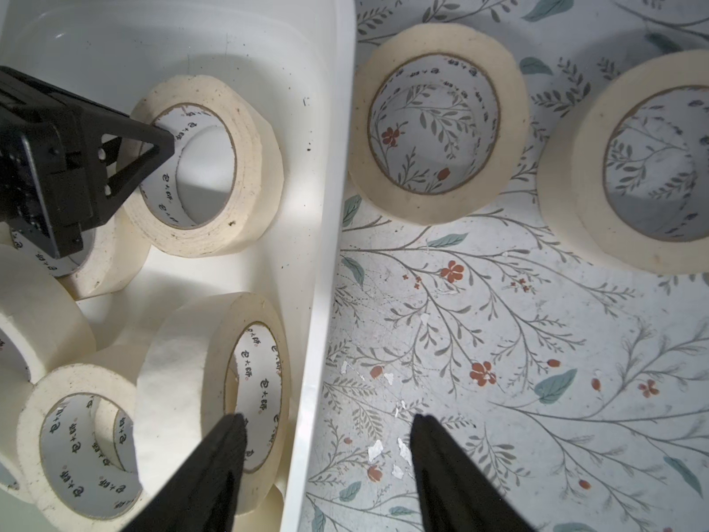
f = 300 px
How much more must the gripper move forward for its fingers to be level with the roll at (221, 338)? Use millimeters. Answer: Close to 59 mm.
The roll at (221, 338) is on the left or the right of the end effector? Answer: Looks like left.
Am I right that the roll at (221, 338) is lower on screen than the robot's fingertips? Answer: No.
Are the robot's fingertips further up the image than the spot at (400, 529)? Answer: Yes.
